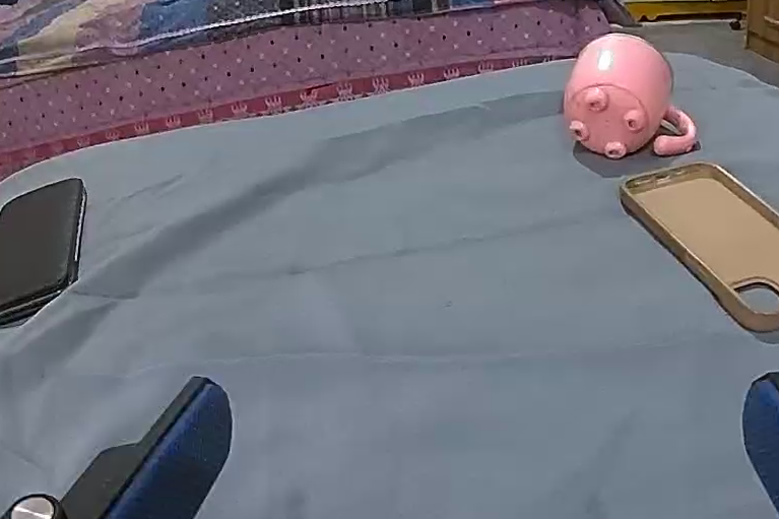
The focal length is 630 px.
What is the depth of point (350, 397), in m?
0.26
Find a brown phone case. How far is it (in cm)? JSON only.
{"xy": [734, 242], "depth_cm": 33.7}
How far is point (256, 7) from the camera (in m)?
1.18
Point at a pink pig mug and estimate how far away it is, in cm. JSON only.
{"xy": [615, 100], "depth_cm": 41.6}
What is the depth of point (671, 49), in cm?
237.7
